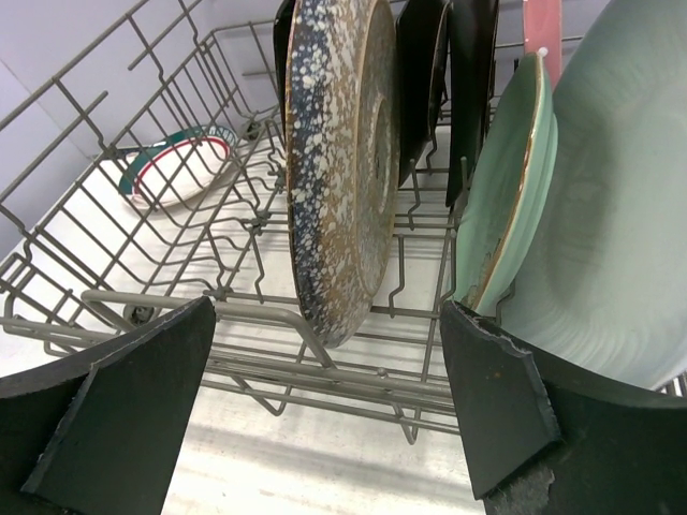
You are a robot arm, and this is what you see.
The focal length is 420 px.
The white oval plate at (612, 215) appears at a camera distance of 22.5 centimetres.
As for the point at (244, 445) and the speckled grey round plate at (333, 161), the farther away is the point at (244, 445).
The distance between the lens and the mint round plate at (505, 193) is 31.4 centimetres.
